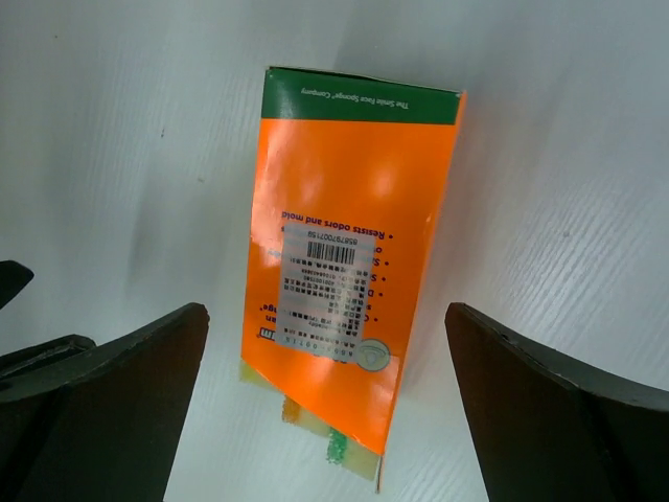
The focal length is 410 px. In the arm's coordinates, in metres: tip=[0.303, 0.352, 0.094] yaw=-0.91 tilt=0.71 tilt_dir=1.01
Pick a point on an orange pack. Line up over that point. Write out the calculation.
Orange pack: at (356, 149)
Spot straight below the gripper: (327, 306)
Error right in the picture: about 0.010 m
Error up in the picture: about 0.057 m
Picture right, in the arm's axes = (cos(yaw), sin(yaw)) = (cos(-0.91), sin(-0.91)) = (0.614, -0.790)
Picture up, in the arm's axes = (-sin(yaw), cos(yaw)) = (0.790, 0.614)
Move = error right * picture right + error up * picture up = 0.010 * (0.614, -0.790) + 0.057 * (0.790, 0.614) = (0.051, 0.027) m
New position = tip + move = (0.303, 0.352) + (0.051, 0.027) = (0.354, 0.379) m
Length of the move = sqrt(0.051^2 + 0.027^2) = 0.058 m
Lined up before the move (within 0.02 m)? 0.058 >= 0.02, so no
